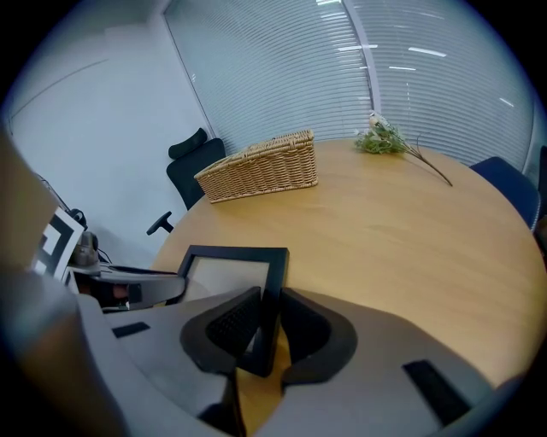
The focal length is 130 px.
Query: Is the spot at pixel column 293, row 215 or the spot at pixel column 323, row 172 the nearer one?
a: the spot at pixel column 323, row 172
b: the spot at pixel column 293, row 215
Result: b
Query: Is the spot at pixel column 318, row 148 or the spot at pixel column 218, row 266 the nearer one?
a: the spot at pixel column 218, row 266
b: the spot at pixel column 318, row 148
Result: a
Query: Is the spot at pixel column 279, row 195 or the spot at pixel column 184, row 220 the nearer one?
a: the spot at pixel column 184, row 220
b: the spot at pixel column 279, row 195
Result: b
